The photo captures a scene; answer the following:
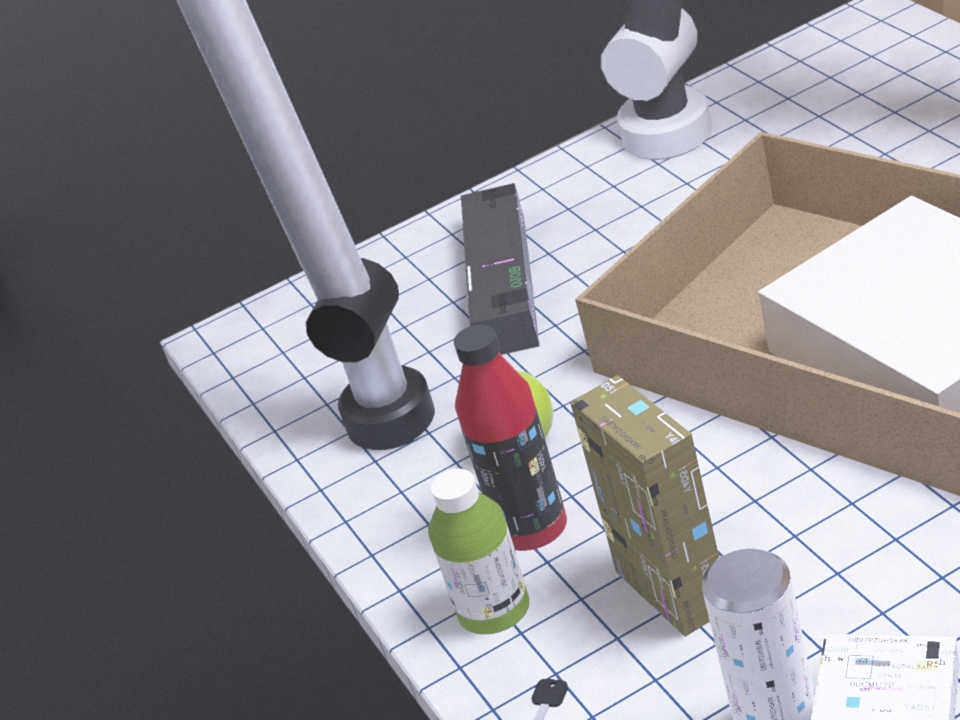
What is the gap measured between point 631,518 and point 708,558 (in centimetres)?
5.8

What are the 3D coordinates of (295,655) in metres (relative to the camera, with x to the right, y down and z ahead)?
(-0.271, 0.434, 2.733)

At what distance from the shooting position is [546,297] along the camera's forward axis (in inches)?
63.85

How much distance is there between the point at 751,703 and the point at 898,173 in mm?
558

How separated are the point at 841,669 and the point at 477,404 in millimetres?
308

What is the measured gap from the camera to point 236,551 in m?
2.953

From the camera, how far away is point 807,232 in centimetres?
160.0

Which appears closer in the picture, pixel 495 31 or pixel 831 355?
pixel 831 355

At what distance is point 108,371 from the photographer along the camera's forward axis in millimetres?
3452

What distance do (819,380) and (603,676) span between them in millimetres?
268

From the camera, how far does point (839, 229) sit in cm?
159.2

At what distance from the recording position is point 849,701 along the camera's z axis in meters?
1.152

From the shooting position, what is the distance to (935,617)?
1.225m

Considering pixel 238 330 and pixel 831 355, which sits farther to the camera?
pixel 238 330

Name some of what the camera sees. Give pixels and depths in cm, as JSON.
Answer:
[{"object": "bottle", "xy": [507, 441], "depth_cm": 130.9}]

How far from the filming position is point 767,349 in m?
1.486

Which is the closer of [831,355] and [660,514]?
[660,514]

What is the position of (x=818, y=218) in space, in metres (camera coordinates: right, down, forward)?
(0.293, -0.123, 1.613)
